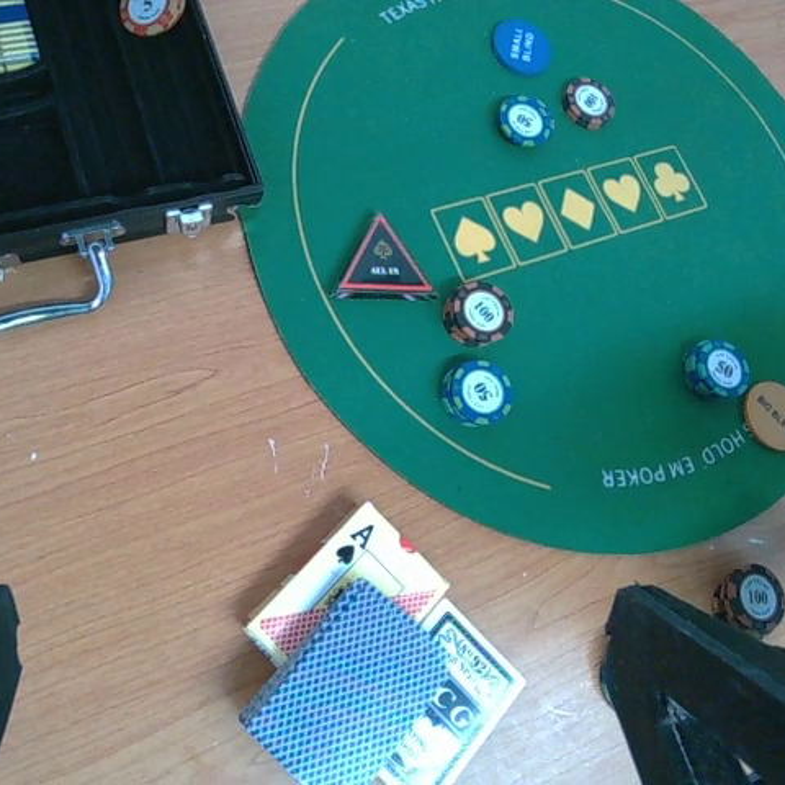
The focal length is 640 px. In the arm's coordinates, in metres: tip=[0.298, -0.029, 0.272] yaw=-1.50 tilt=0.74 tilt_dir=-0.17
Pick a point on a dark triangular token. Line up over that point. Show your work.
Dark triangular token: pixel (385, 270)
Spot straight below the gripper: (207, 594)
Gap right in the picture ≈ 0.100 m
Gap up in the picture ≈ 0.193 m
Picture right, in the arm's axes = (cos(yaw), sin(yaw)) = (cos(-1.50), sin(-1.50)) = (0.071, -0.997)
Picture up, in the arm's axes = (-sin(yaw), cos(yaw)) = (0.997, 0.071)
Move = gap right * picture right + gap up * picture up = 0.100 * (0.071, -0.997) + 0.193 * (0.997, 0.071) = (0.200, -0.086) m
Goal = tip + move = (0.298, -0.029) + (0.200, -0.086) = (0.498, -0.115) m
Length of the move = sqrt(0.200^2 + (-0.086)^2) = 0.218 m
Lined up already (within 0.02 m)? 0.218 >= 0.02, so no
